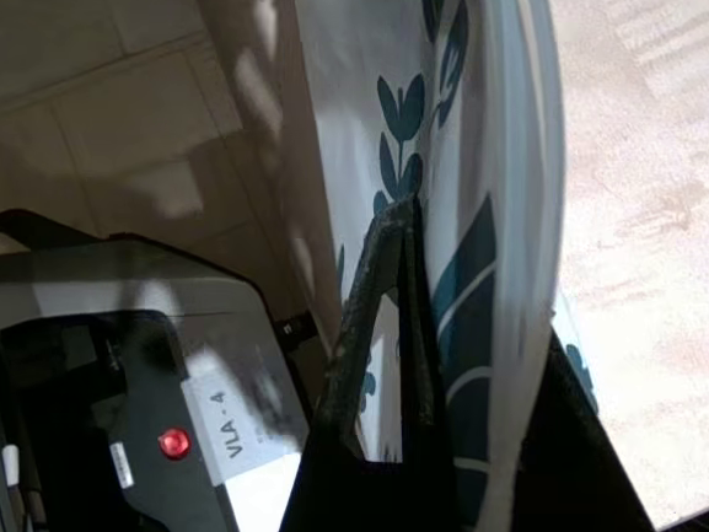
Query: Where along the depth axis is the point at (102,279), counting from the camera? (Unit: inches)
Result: It's about 30.9 in away.
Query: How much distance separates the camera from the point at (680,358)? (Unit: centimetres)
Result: Approximately 24.1 cm.
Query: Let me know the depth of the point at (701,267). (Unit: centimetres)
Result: The point at (701,267) sits about 25.0 cm away.
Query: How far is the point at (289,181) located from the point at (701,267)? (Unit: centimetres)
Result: Just about 14.0 cm.
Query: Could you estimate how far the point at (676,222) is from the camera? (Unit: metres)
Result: I'd say 0.255 m.
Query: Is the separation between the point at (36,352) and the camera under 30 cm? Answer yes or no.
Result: No.
